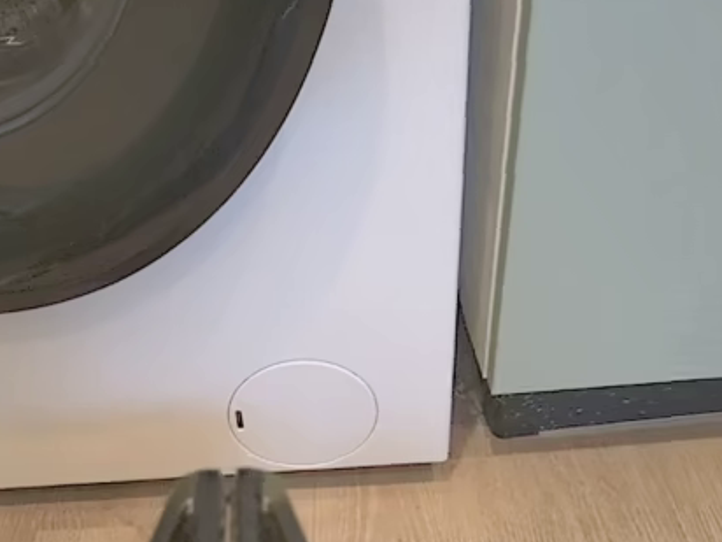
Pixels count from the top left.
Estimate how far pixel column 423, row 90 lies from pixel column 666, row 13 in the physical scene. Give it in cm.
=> Approximately 14.1 cm.
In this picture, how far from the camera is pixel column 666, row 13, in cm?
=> Approximately 52.8 cm.
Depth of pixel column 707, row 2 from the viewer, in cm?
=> Approximately 52.9 cm.
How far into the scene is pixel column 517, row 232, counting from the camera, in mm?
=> Approximately 596 mm.
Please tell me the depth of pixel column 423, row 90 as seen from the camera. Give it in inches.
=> Approximately 20.4 in.
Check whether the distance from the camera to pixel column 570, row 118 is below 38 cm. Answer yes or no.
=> No.
